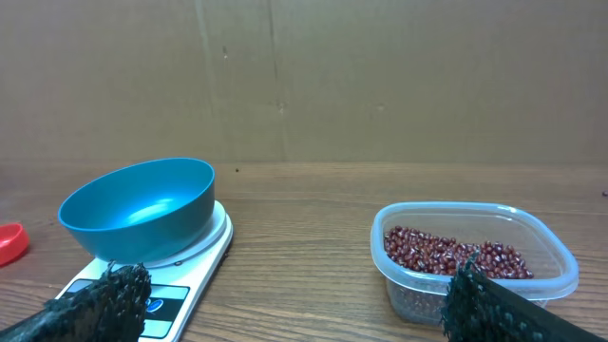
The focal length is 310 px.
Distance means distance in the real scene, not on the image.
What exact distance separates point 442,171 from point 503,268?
0.943ft

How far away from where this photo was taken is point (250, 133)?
0.65 meters

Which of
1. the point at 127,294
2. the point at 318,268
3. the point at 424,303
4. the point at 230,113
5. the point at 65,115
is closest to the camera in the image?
the point at 127,294

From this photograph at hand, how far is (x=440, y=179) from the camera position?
0.54 m

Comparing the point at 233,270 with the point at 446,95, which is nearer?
the point at 233,270

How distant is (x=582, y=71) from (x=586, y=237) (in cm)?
27.8

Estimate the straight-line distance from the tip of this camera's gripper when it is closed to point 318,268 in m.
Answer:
0.28

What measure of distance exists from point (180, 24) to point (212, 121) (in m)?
0.19

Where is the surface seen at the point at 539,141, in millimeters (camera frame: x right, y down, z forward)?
(421, -50, 541)

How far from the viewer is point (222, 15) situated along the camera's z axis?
1.821 feet

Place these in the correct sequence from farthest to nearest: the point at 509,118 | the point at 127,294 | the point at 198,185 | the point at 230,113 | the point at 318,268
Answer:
the point at 230,113
the point at 509,118
the point at 198,185
the point at 318,268
the point at 127,294

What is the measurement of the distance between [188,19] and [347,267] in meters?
0.52

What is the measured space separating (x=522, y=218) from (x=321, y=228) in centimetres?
23.3

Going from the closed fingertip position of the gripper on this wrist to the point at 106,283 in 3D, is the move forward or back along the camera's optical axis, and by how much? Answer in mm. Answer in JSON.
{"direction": "back", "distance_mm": 19}

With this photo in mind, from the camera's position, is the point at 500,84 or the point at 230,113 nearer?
the point at 500,84

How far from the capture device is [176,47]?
1.959ft

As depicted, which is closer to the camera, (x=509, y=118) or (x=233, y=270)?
(x=233, y=270)

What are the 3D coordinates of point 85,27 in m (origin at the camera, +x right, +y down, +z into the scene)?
(-0.437, -0.287, 0.616)

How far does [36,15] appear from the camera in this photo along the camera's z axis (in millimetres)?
626

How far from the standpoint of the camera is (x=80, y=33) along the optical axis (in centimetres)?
62.4

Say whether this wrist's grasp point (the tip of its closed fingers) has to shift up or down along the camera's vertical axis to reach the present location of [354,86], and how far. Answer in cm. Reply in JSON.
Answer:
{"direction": "up", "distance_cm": 18.6}

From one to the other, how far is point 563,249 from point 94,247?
428 millimetres

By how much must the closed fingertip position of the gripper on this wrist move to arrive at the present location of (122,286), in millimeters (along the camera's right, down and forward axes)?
(-47, -4, -14)

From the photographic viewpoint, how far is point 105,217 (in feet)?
1.27

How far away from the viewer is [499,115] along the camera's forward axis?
53.6 centimetres

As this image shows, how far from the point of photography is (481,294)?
0.258 feet

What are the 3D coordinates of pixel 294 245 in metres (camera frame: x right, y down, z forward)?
(-0.009, 0.100, 0.405)
